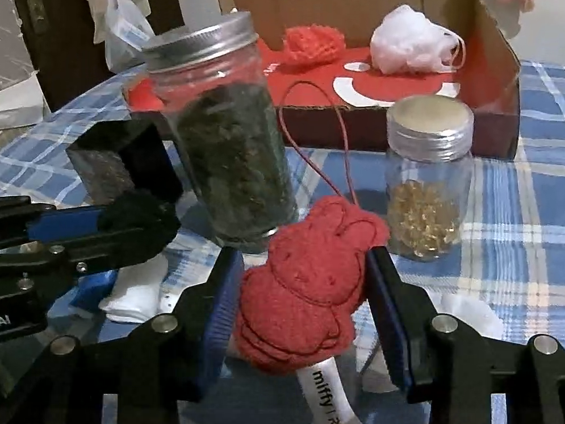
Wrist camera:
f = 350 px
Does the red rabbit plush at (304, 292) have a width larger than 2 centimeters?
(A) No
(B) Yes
(B) Yes

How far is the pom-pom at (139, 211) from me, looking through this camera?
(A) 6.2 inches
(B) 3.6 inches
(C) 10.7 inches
(A) 6.2 inches

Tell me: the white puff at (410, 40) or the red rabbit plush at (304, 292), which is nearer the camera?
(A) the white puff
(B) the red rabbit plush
(B) the red rabbit plush

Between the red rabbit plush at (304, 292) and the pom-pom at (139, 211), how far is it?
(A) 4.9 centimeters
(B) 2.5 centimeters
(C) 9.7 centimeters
(C) 9.7 centimeters

